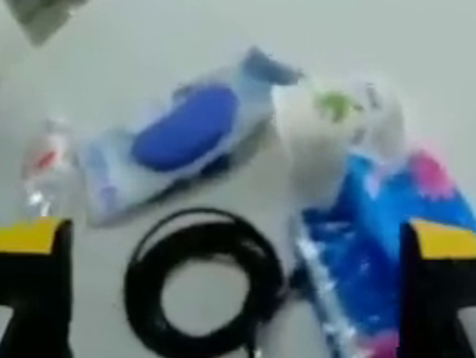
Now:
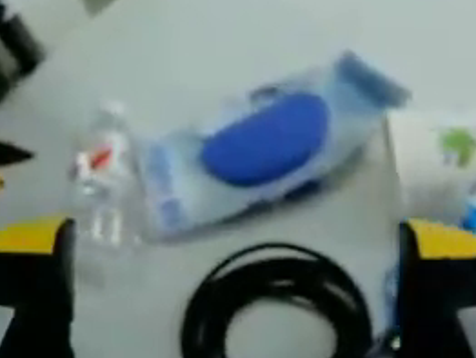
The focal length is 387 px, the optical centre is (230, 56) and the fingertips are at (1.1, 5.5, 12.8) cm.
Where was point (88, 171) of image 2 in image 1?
[35, 171]
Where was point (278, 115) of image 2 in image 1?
[193, 109]
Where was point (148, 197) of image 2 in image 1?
[88, 187]
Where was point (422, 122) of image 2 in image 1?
[303, 90]
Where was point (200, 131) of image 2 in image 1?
[129, 130]
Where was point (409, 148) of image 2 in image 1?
[290, 111]
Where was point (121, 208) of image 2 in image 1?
[65, 197]
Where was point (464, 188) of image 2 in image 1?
[344, 141]
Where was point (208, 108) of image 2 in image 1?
[137, 108]
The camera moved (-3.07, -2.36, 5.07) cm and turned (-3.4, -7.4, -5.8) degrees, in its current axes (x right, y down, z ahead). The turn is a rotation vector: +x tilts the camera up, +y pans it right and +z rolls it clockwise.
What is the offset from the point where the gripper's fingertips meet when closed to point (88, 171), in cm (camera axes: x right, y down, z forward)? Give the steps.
Match in image 1: (35, 171)
Lens distortion: significant, but it mostly cancels in the depth
With the camera's turn undone = (35, 171) rotated by (3.4, 7.4, 5.8) degrees = (88, 125)
Disparity in y = 125 - 171 = -46 px
Pixels from centre = 125 - 56 = 69 px
Depth = (focal length * move down - pixels from centre * move ahead) / disparity = (387 * (-2.36) - 69 * 5.07) / (-46) = (-913.32 - 349.83) / (-46) = -1263.15 / (-46) = 27.5 cm
Right of the camera ≈ -10.9 cm
Down from the camera ≈ 8.8 cm
Offset = (right, down, depth) - fingertips = (-10.9, 8.8, 27.5) - (1.1, 5.5, 12.8) = (-12.0, 3.3, 14.7) cm
Between the fingers? no
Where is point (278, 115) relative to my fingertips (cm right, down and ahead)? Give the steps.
Match in image 1: (193, 109)
Lens distortion: small
With the camera's turn undone = (193, 109) rotated by (3.4, 7.4, 5.8) degrees = (239, 84)
Disparity in x = 239 - 278 = -39 px
Pixels from centre = 239 - 230 = 9 px
Depth = (focal length * move right - pixels from centre * move ahead) / disparity = (387 * (-3.07) - 9 * 5.07) / (-39) = (-1188.09 - 45.63) / (-39) = -1233.72 / (-39) = 31.6 cm
Right of the camera = (x - centre x) * depth / focal length = (278 - 230) * 31.6 / 387 = 3.9 cm
Down from the camera = (y - centre y) * depth / focal length = (115 - 56) * 31.6 / 387 = 4.8 cm
Offset = (right, down, depth) - fingertips = (3.9, 4.8, 31.6) - (1.1, 5.5, 12.8) = (2.8, -0.7, 18.8) cm
Between the fingers? no
